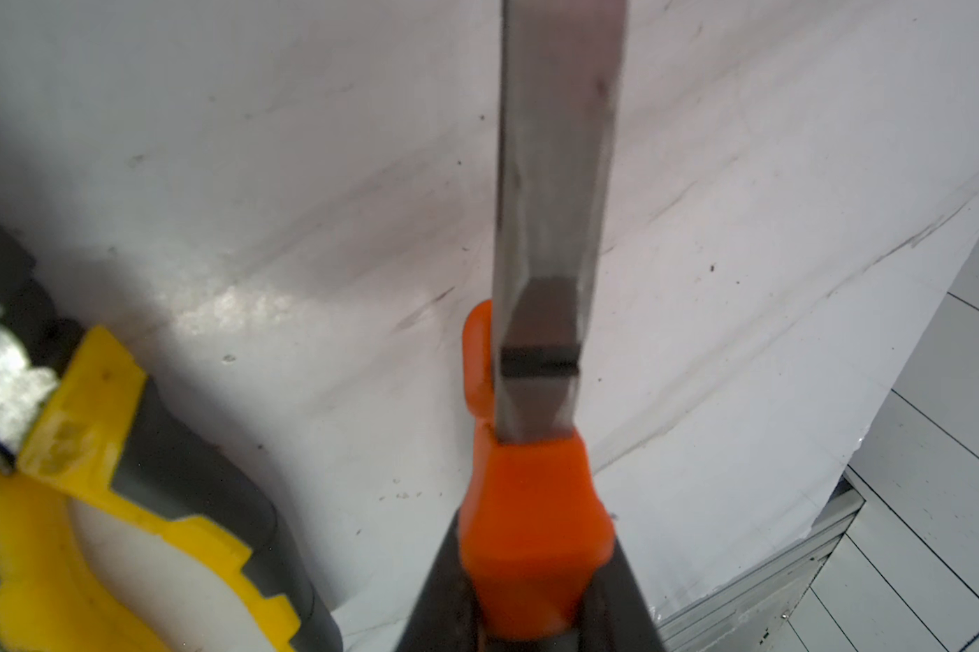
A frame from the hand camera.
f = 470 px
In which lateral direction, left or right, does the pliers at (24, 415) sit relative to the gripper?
Left.
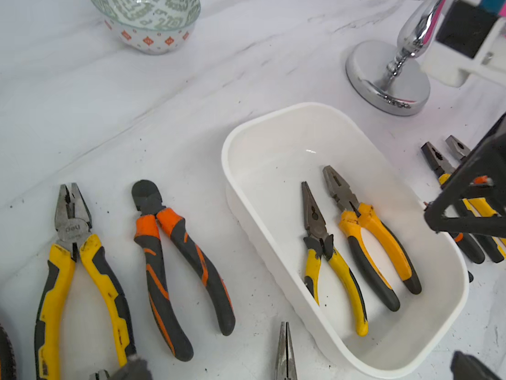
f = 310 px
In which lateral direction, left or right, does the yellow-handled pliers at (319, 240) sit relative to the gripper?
Right.
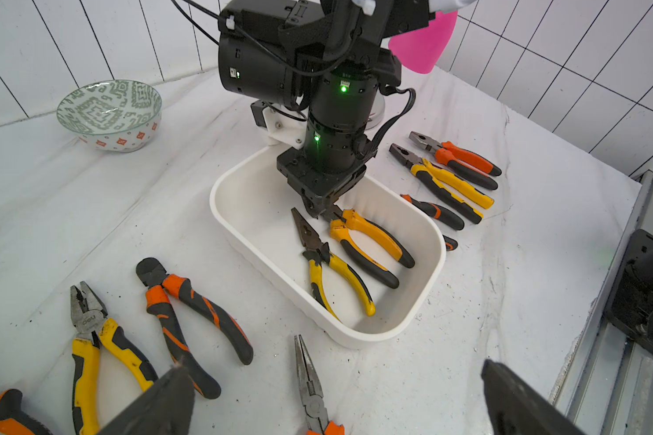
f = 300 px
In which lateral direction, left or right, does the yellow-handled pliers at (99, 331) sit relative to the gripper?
Left.
